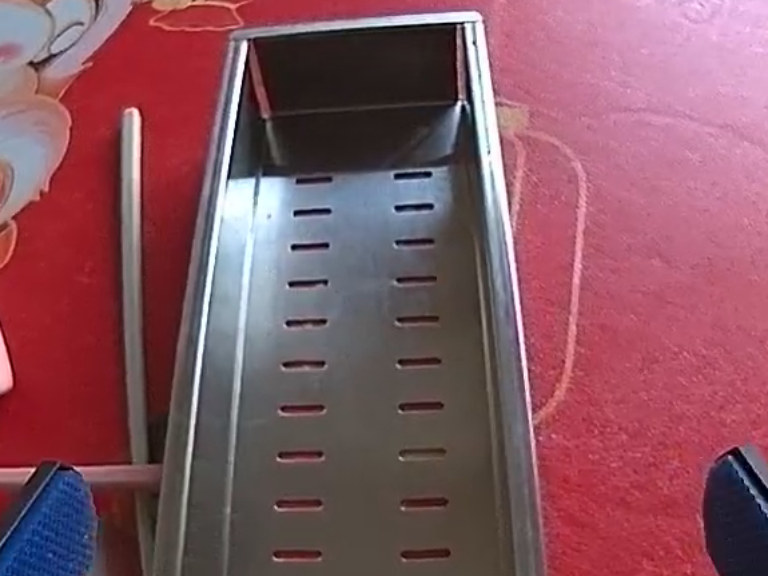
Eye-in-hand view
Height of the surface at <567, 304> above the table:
0 inches
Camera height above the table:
9 inches
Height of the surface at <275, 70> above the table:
1 inch
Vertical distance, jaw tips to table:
4 inches
